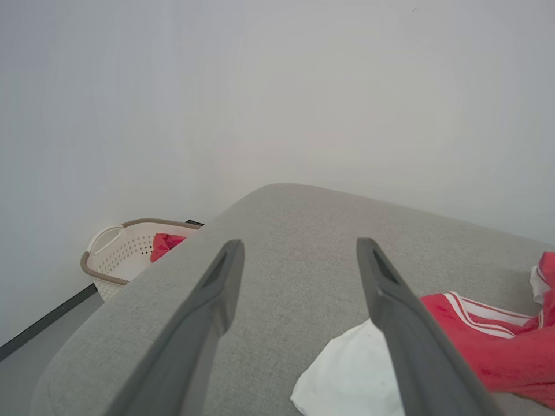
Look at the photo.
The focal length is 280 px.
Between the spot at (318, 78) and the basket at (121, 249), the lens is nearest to the spot at (318, 78).
